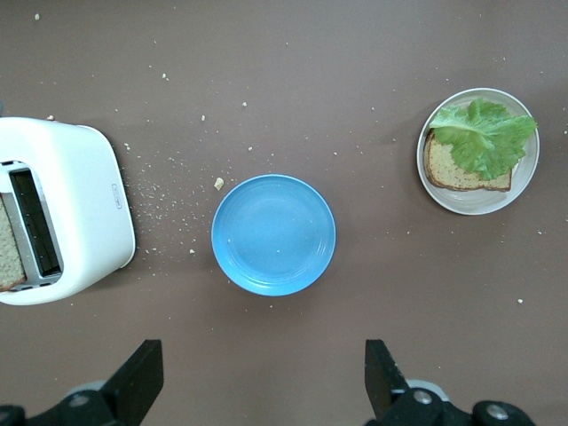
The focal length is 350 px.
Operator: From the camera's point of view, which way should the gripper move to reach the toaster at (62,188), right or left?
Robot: Left.
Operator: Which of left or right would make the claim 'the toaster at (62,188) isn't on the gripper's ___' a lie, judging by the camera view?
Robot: Left.
